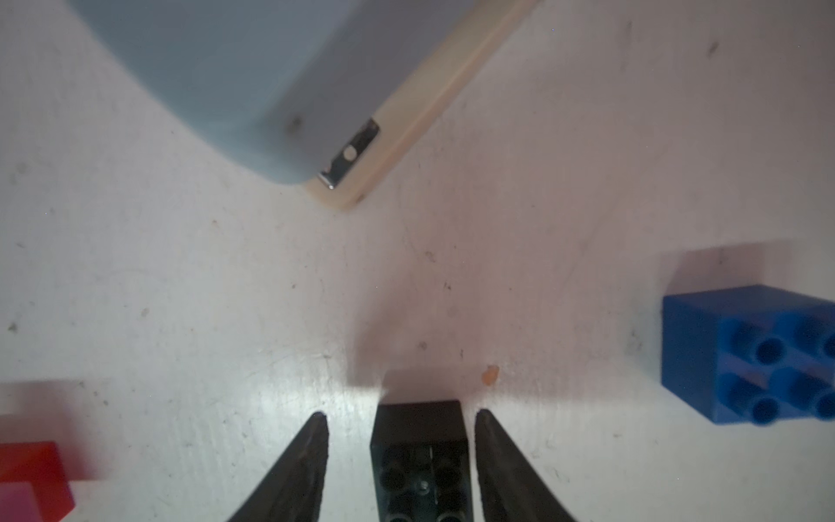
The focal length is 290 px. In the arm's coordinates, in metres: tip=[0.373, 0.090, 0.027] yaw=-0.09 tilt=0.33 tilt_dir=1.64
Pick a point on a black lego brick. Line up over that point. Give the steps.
Black lego brick: pixel (420, 447)
Going straight down, the gripper lands at: (407, 407)
Offset right in the picture ≈ 0.006 m
Offset up in the picture ≈ -0.006 m
Picture right, in the arm's axes = (cos(yaw), sin(yaw)) = (cos(-0.09), sin(-0.09)) = (0.996, -0.090)
Picture up, in the arm's axes = (-sin(yaw), cos(yaw)) = (0.090, 0.996)
Move = offset right · picture right + offset up · picture up = 0.006 · (0.996, -0.090) + (-0.006) · (0.090, 0.996) = (0.005, -0.007) m
New position = tip + move = (0.373, 0.090) + (0.005, -0.007) = (0.378, 0.083) m
Distance to move = √(0.005² + (-0.007)²) = 0.009 m
Lined up to begin with (within 0.02 m)? 0.009 < 0.02, so yes
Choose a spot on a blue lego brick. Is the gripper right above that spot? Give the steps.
Blue lego brick: pixel (745, 357)
Going straight down, the gripper lands at: (407, 407)
Offset right in the picture ≈ 0.099 m
Offset up in the picture ≈ 0.026 m
Picture right, in the arm's axes = (cos(yaw), sin(yaw)) = (cos(-0.09), sin(-0.09)) = (0.996, -0.090)
Picture up, in the arm's axes = (-sin(yaw), cos(yaw)) = (0.090, 0.996)
Move = offset right · picture right + offset up · picture up = 0.099 · (0.996, -0.090) + 0.026 · (0.090, 0.996) = (0.101, 0.017) m
New position = tip + move = (0.373, 0.090) + (0.101, 0.017) = (0.474, 0.107) m
Distance to move = √(0.101² + 0.017²) = 0.102 m
Lined up (within 0.02 m)? 0.102 ≥ 0.02, so no
